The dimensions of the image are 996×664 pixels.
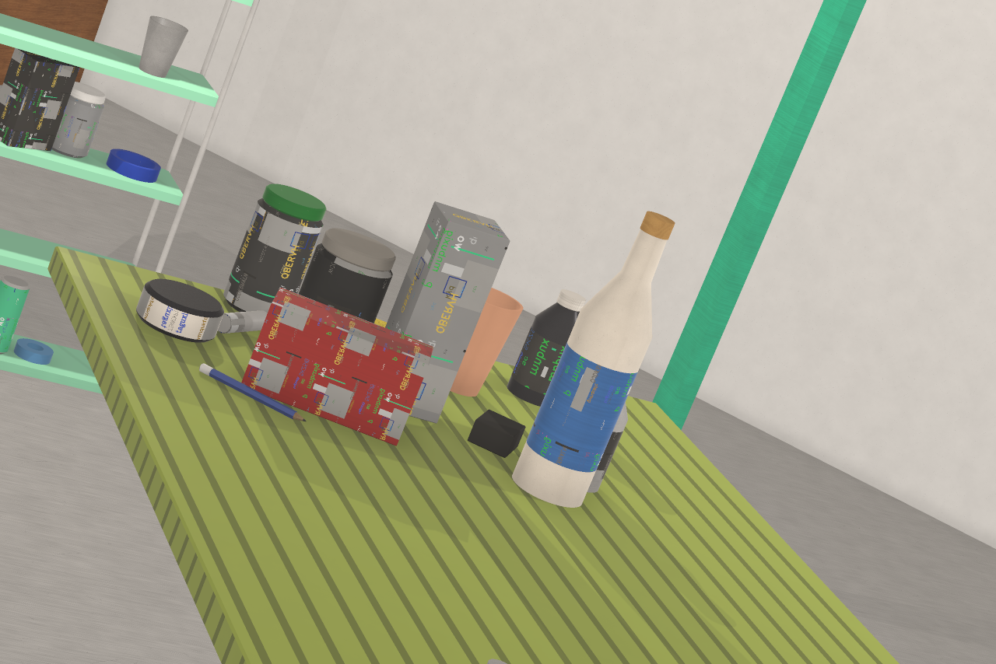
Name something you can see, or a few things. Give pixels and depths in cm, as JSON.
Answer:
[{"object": "block", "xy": [496, 433], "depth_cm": 247.0}, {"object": "pencil", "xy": [250, 392], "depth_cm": 234.7}]

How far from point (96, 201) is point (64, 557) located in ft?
6.594

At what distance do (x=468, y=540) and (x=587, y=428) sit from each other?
225mm

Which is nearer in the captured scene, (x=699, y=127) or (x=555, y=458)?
(x=555, y=458)

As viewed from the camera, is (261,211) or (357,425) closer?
(357,425)

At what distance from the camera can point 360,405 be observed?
2.370 metres

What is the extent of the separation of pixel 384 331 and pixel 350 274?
0.075 m

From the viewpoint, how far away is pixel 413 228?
20.326 feet

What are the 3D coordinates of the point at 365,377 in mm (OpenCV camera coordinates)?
(-130, 44, 2362)

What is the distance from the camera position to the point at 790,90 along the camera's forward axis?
14.421 ft

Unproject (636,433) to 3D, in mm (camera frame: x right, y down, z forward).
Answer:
(157, 115, 2739)

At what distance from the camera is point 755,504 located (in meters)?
5.275

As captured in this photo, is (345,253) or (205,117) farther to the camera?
(205,117)

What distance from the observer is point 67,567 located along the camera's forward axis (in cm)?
363.2

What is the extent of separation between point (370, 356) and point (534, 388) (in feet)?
1.216

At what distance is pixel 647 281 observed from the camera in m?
2.359

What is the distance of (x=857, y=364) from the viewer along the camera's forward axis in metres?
5.764

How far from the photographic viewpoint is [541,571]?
2204 mm
